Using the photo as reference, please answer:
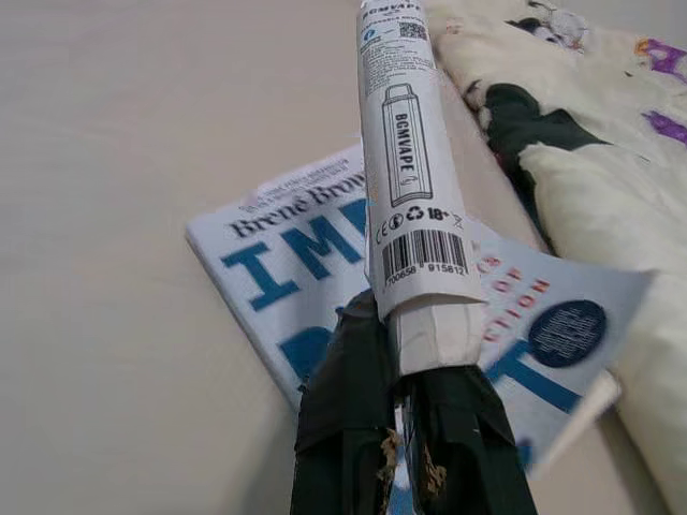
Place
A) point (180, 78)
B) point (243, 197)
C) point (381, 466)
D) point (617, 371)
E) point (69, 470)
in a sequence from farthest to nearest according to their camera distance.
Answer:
point (180, 78) > point (243, 197) > point (617, 371) > point (69, 470) > point (381, 466)

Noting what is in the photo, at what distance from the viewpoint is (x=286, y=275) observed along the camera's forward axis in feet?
0.668

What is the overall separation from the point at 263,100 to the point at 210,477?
0.290 meters

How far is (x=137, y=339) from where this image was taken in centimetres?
17.6

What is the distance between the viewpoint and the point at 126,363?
168mm

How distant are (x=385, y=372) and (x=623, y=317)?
0.135 m

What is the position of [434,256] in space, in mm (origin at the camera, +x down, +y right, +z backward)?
(0, 18, -85)

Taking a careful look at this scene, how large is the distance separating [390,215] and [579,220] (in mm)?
208

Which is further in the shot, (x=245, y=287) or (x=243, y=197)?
(x=243, y=197)

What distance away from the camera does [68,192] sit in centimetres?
22.4

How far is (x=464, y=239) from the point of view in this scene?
0.302ft

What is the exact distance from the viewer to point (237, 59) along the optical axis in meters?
0.404

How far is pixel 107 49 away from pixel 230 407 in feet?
1.090

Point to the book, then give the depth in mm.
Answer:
(310, 268), 207 mm

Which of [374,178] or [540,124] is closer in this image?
[374,178]

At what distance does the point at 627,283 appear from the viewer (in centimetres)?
17.2

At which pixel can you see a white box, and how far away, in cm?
[414,171], 10.2 cm

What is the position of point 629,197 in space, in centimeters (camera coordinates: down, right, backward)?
(-3.7, 18.0, -27.1)

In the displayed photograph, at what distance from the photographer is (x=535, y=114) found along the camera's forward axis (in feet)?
1.230
